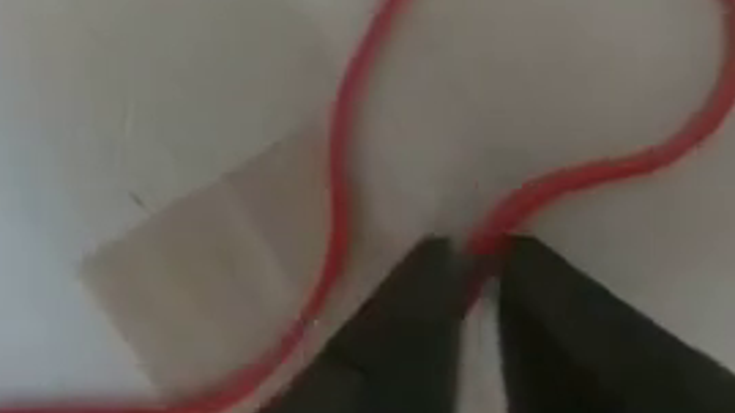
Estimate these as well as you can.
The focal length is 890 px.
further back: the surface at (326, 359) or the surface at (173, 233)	the surface at (173, 233)
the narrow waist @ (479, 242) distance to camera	9.3 centimetres
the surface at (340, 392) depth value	6.8 centimetres
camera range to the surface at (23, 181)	9.6 centimetres
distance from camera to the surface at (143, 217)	9.6 centimetres
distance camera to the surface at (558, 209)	9.1 centimetres
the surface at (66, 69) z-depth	9.1 centimetres
